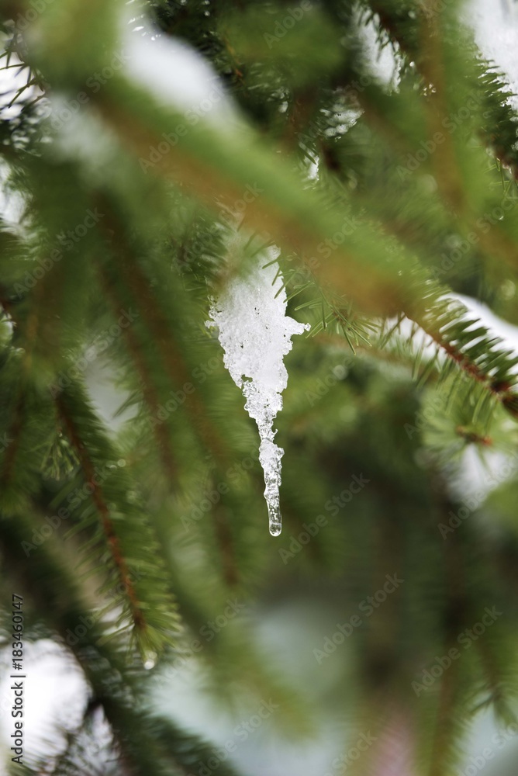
Operator: Tell me how far into the scene the pine branch at pixel (102, 512) sits, measured from the camera.
Robot: About 0.262 metres
Operator: Can you tell how far the ice crystal is from the camera?
Robot: About 0.243 metres
